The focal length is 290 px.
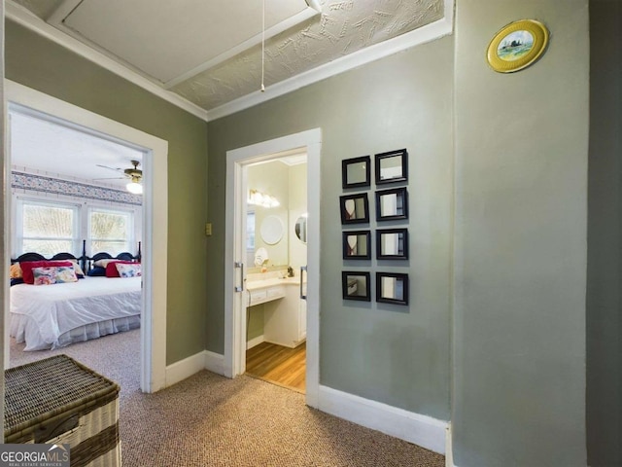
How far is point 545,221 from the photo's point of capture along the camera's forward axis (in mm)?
1124

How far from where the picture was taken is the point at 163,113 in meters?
2.35

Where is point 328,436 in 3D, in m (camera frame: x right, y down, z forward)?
(0.11, 1.25, 1.79)

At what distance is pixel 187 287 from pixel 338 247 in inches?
55.7

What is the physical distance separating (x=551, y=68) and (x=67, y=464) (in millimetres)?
2190

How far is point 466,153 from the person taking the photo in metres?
1.27

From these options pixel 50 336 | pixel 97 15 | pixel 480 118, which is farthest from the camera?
pixel 50 336

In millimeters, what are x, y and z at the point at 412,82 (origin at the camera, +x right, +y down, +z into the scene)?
(617, -918, 1766)

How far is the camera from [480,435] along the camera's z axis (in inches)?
48.3

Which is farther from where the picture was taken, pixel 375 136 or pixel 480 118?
pixel 375 136

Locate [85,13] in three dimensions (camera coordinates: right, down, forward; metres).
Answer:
(-1.23, -1.19, 1.58)

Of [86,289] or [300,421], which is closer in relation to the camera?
[300,421]

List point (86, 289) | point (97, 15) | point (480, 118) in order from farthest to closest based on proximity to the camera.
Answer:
point (86, 289) > point (97, 15) > point (480, 118)

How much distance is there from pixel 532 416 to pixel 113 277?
5.83 m

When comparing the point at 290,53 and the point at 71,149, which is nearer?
the point at 290,53

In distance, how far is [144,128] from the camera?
87.2 inches

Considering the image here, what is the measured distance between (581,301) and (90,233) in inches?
272

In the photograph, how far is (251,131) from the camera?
2.43 meters

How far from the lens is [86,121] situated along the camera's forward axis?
1.87 metres

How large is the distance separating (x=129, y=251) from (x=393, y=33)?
654cm

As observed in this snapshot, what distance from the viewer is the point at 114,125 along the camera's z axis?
2016 mm

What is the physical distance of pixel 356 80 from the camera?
6.39 ft

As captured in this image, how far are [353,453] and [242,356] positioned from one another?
1273 mm
